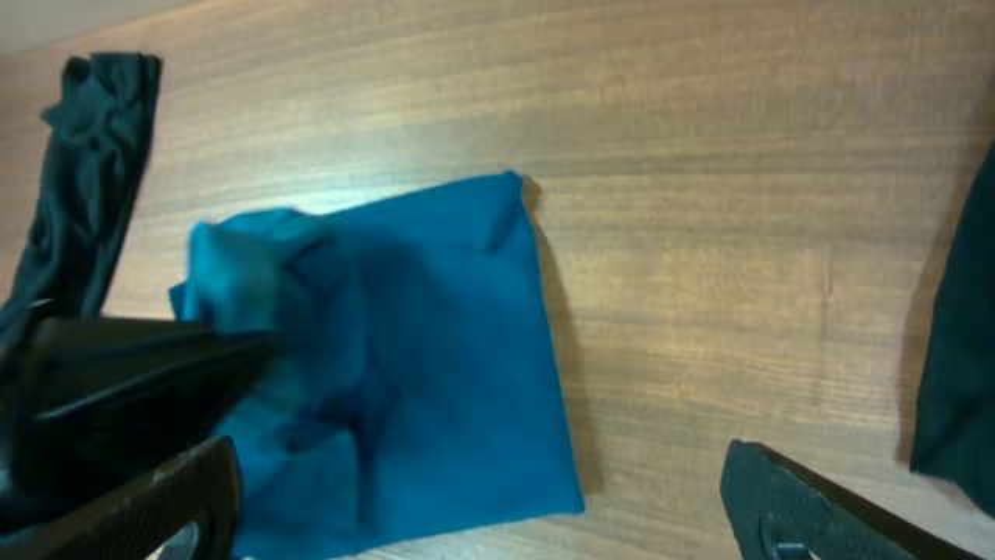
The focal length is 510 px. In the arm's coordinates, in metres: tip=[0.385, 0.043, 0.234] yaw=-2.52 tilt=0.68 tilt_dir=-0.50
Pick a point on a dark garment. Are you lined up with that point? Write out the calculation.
Dark garment: at (955, 420)
Going straight down, the gripper lands at: (623, 396)
Gap right in the picture ~ 0.163 m
Gap up in the picture ~ -0.008 m
Picture right, in the arm's axes = (cos(yaw), sin(yaw)) = (cos(-2.52), sin(-2.52)) = (-0.813, -0.582)
Picture up, in the arm's axes = (-sin(yaw), cos(yaw)) = (0.582, -0.813)
Move = gap right * picture right + gap up * picture up = 0.163 * (-0.813, -0.582) + (-0.008) * (0.582, -0.813) = (-0.137, -0.088) m
Goal = tip + move = (0.385, 0.043) + (-0.137, -0.088) = (0.248, -0.045) m
Distance to move = sqrt((-0.137)**2 + (-0.088)**2) = 0.163 m
Lined up (within 0.02 m)? 0.163 >= 0.02, so no
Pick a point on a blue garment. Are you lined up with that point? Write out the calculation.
Blue garment: at (398, 433)
Going straight down, the gripper lands at: (623, 396)
Gap right in the picture ~ -0.148 m
Gap up in the picture ~ -0.027 m
Picture right, in the arm's axes = (cos(yaw), sin(yaw)) = (cos(-2.52), sin(-2.52)) = (-0.813, -0.582)
Picture up, in the arm's axes = (-sin(yaw), cos(yaw)) = (0.582, -0.813)
Move = gap right * picture right + gap up * picture up = -0.148 * (-0.813, -0.582) + (-0.027) * (0.582, -0.813) = (0.105, 0.108) m
Goal = tip + move = (0.385, 0.043) + (0.105, 0.108) = (0.490, 0.151) m
Distance to move = sqrt(0.105**2 + 0.108**2) = 0.151 m
Lined up (within 0.02 m)? 0.151 >= 0.02, so no
